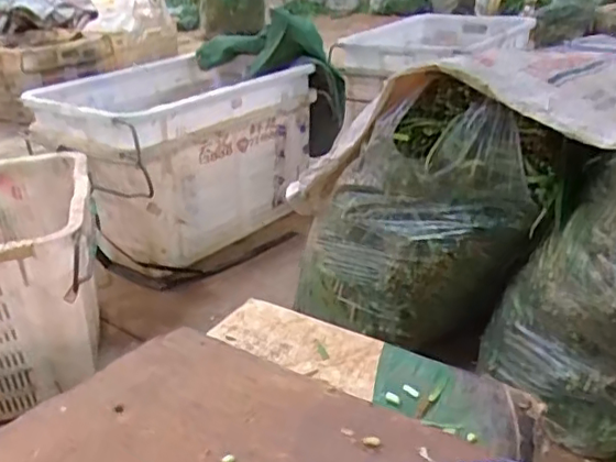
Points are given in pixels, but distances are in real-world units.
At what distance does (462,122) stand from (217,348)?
521 mm

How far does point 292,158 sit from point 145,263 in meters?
0.501

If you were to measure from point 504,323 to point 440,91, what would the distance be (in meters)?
0.385

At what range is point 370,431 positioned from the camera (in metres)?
0.551

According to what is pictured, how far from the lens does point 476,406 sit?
23.36 inches

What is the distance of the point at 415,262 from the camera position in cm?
104.2

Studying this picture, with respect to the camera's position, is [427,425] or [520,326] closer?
[427,425]

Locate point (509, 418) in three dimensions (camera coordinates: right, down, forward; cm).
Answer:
(17.8, 16.6, 57.8)

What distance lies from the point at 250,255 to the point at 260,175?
21.0cm

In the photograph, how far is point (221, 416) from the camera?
1.890 feet

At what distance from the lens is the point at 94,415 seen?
578 millimetres

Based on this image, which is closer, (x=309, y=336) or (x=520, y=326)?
(x=309, y=336)

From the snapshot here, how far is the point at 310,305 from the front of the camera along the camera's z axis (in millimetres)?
1221

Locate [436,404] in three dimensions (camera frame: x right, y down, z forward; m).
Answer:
(0.117, 0.158, 0.597)

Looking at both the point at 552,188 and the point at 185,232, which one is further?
the point at 185,232

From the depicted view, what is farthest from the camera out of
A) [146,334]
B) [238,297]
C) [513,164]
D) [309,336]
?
[238,297]

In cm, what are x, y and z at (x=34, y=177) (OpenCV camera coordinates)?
(-56.2, -11.0, 134.6)

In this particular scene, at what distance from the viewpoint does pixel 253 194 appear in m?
1.704

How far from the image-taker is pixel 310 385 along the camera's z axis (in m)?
0.607

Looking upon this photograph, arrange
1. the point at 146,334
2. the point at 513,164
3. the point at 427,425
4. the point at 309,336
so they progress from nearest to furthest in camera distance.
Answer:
1. the point at 427,425
2. the point at 309,336
3. the point at 513,164
4. the point at 146,334

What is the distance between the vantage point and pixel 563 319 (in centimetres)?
93.2

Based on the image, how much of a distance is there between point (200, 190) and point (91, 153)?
0.258m

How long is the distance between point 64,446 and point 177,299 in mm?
906
